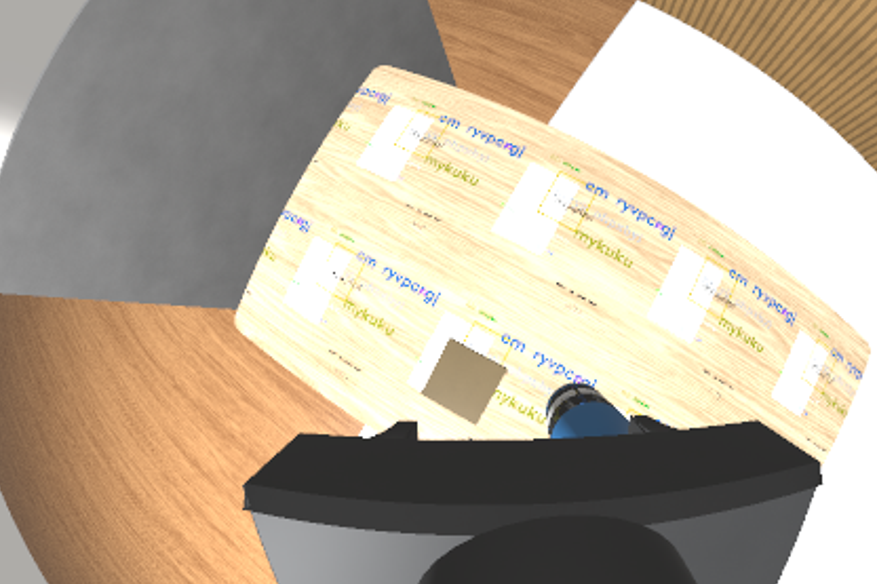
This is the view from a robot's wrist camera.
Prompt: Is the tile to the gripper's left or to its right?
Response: left

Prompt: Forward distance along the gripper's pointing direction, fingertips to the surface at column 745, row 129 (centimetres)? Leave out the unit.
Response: 19.8

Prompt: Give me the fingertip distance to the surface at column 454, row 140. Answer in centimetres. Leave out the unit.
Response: 29.0

